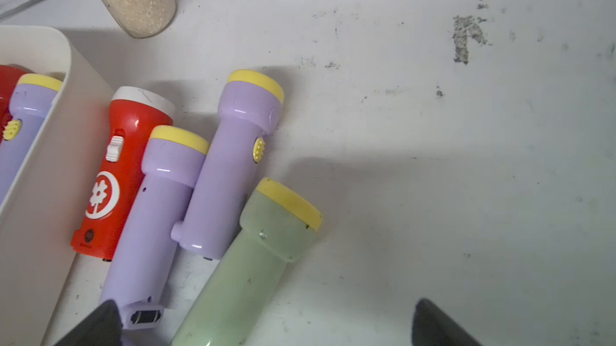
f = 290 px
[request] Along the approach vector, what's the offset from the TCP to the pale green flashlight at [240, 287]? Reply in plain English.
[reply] The axial distance from the jaws to the pale green flashlight at [240, 287] is 49 millimetres.
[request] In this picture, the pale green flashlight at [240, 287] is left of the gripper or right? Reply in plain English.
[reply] Relative to the end effector, the pale green flashlight at [240, 287] falls on the left.
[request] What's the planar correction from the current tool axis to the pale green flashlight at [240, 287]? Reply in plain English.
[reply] The sideways and vertical offset from the gripper's axis to the pale green flashlight at [240, 287] is 15 millimetres left and 48 millimetres down.
